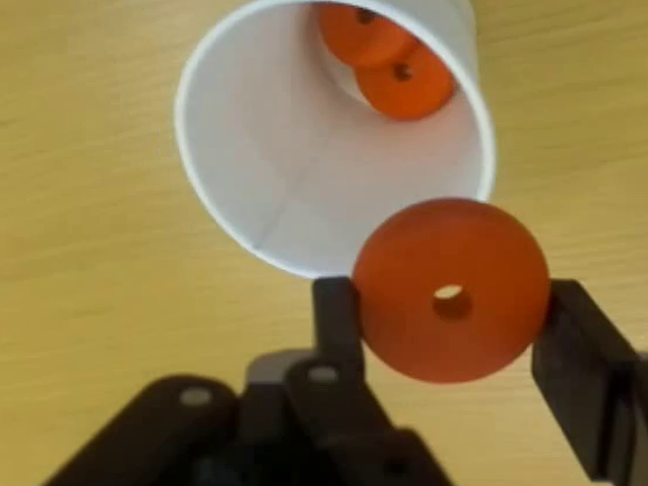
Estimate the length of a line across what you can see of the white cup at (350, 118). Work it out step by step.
True span ≈ 8.9 cm
Edges: (189, 180), (478, 70)
Span in the image = √((478 − 189)² + (180 − 70)²) = 309 px
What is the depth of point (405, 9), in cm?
21.5
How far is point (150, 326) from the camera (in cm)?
43.7
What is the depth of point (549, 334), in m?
0.161
